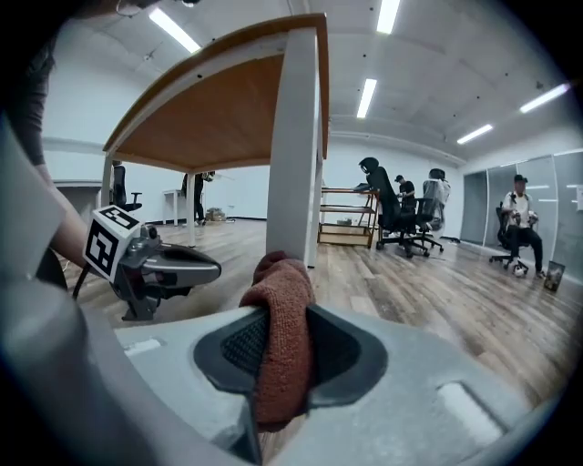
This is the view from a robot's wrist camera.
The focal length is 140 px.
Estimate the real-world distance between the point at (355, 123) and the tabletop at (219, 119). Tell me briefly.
roughly 4.43 metres

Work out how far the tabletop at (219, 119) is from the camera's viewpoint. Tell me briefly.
Depth: 0.40 metres.

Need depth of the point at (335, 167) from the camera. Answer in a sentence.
It's 3.73 metres away.

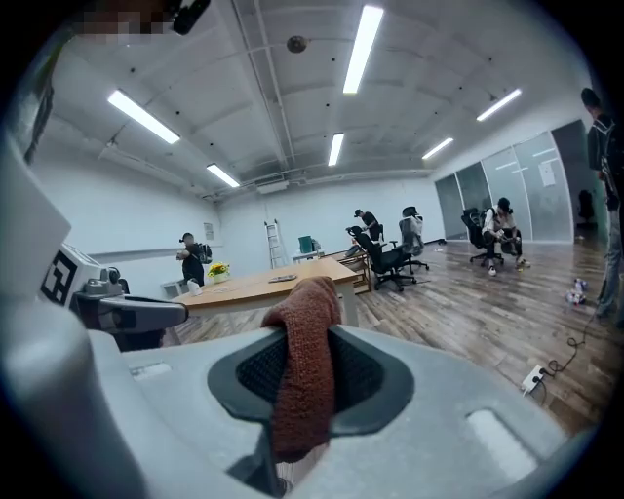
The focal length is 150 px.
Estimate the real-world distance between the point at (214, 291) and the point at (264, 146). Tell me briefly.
roughly 3.56 metres

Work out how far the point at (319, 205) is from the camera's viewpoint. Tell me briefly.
Depth: 4.56 metres.

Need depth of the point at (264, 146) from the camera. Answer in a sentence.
It's 2.97 metres away.

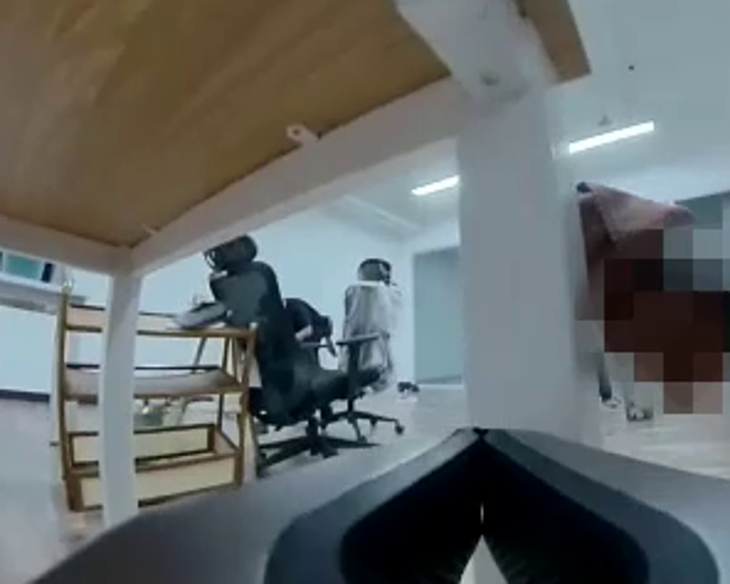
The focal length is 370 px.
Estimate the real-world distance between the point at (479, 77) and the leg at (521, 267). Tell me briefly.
roughly 0.09 metres

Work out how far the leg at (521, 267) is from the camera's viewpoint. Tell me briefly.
Depth: 0.16 metres.

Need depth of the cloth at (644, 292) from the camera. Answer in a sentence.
It's 0.16 metres away.

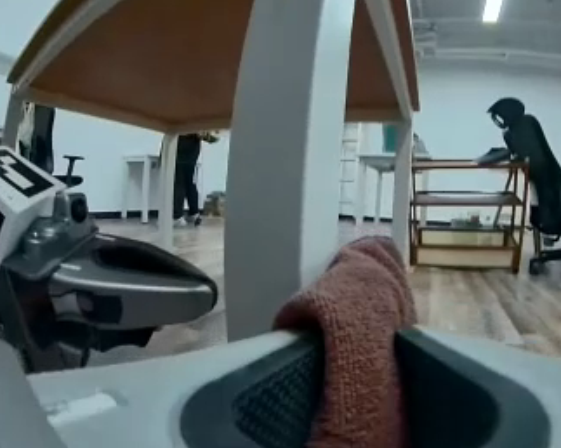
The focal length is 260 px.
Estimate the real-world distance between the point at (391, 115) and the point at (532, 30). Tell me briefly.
roughly 4.36 metres

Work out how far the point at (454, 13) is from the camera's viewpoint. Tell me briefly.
Depth: 2.69 metres.

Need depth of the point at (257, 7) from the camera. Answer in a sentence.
It's 0.14 metres away.

